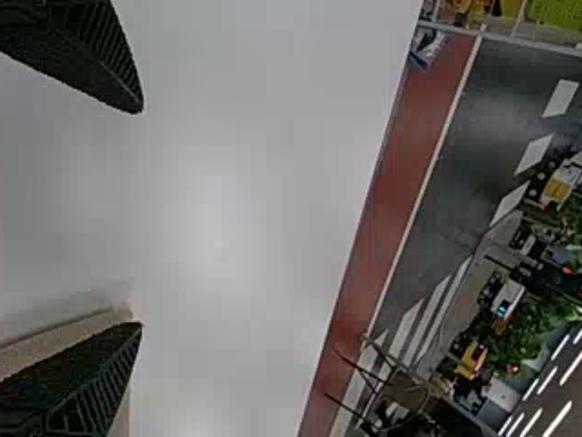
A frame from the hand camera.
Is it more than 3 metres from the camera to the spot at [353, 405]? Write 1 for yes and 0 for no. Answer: 1
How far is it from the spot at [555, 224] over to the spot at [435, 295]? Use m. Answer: 3.93 metres
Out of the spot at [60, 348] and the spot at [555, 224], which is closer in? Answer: The spot at [60, 348]
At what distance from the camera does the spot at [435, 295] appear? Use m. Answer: 5.51 metres
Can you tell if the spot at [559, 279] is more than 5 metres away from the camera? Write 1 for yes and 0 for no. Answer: 1
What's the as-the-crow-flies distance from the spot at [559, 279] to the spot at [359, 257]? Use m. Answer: 5.51 metres
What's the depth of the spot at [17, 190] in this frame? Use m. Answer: 0.24 metres
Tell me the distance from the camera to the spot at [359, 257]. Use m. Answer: 2.92 metres
